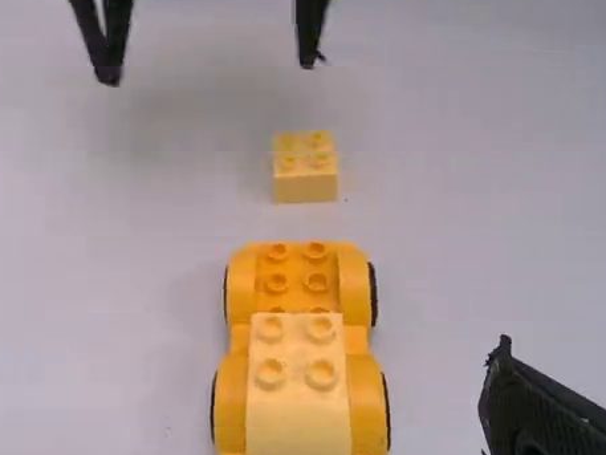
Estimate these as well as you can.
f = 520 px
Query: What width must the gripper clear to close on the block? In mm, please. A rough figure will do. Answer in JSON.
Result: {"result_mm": 33}
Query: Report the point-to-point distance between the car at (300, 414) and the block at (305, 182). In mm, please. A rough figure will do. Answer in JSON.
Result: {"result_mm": 130}
